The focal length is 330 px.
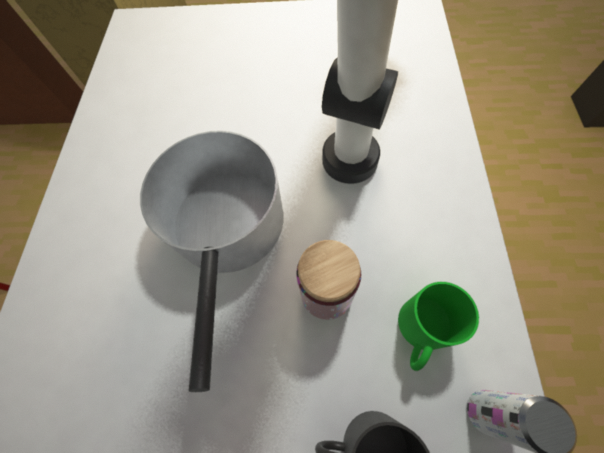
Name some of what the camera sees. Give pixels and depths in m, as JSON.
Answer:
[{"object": "mug", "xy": [439, 318], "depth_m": 0.487}, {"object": "can", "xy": [523, 420], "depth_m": 0.321}, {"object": "jar", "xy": [328, 278], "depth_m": 0.384}, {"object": "pot", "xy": [213, 211], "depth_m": 0.580}]

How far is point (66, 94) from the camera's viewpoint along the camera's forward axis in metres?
1.740

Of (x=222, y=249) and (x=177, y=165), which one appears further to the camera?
(x=177, y=165)

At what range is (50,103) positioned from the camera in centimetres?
171.6

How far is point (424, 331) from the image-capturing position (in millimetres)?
395

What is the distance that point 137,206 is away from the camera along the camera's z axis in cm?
59.7

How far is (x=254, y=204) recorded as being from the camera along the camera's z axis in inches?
22.89

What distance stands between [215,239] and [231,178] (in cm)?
12.3

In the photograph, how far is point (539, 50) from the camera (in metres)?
1.903

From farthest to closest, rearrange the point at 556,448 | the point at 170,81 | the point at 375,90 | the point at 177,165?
the point at 170,81 → the point at 177,165 → the point at 375,90 → the point at 556,448

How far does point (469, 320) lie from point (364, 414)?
0.184m

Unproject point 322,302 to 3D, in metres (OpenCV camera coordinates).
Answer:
(0.025, 0.091, 0.390)

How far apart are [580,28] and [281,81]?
2299mm

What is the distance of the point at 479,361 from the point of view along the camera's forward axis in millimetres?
465

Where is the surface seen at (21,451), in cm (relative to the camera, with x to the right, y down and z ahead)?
(-38.4, 30.8, 44.8)

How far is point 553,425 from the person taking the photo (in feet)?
1.041

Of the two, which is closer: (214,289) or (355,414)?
(214,289)

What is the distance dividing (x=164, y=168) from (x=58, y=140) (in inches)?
69.44
